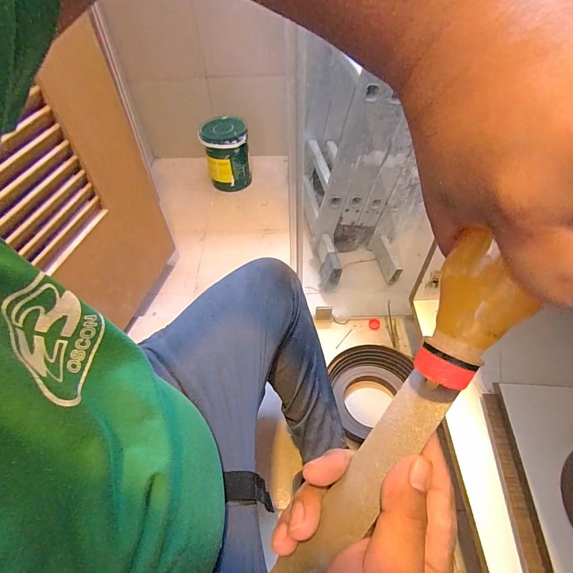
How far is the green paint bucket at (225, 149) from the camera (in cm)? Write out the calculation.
Edges: (218, 116), (239, 191)
Real size ≈ 29.3 cm
Apparent size = √((239 − 218)² + (191 − 116)²) = 78 px
Focal length ≈ 340 px
Depth = focal length × real size / apparent size = 340 × 29.3 / 78 = 127.7 cm
